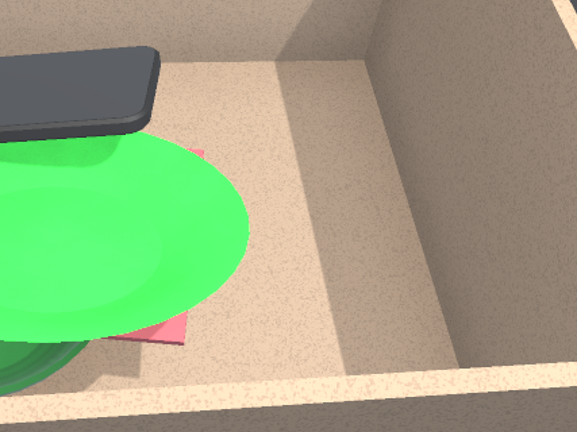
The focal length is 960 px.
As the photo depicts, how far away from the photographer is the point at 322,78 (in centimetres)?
55.3

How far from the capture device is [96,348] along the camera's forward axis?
42.5 cm

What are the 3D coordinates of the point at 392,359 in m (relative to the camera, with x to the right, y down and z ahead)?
(0.047, 0.066, 0.448)

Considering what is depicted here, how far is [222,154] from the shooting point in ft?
1.661

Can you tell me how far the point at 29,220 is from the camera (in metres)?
0.390

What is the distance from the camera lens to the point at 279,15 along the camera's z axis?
0.528m

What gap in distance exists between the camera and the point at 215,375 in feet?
1.402

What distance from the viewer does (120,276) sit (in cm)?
36.7

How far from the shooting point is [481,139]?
1.368 feet

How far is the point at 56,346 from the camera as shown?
16.14 inches
